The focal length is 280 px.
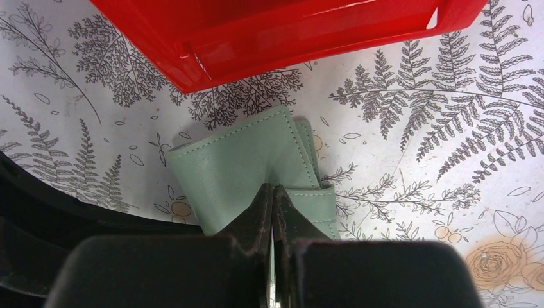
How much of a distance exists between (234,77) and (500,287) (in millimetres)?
231

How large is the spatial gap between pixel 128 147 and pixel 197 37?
9.6 centimetres

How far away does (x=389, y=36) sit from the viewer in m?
0.106

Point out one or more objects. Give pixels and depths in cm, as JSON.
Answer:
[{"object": "red bin", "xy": [289, 38], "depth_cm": 10.3}]

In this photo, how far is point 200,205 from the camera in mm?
162

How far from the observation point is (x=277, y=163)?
15.3 centimetres

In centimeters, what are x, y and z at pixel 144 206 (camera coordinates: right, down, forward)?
(-8.5, 3.2, 18.0)

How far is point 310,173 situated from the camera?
0.506ft

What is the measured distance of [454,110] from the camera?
5.86 inches

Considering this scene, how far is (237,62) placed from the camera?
0.359 feet

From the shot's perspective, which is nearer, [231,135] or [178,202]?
[231,135]

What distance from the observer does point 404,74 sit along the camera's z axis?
143 millimetres

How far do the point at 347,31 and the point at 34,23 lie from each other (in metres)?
0.155

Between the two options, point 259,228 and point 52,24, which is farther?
point 52,24

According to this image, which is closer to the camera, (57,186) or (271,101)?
(271,101)

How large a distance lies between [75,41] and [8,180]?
3.24 inches

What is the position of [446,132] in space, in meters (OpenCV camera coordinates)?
(0.096, -0.014, 0.154)

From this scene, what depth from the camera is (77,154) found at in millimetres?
167
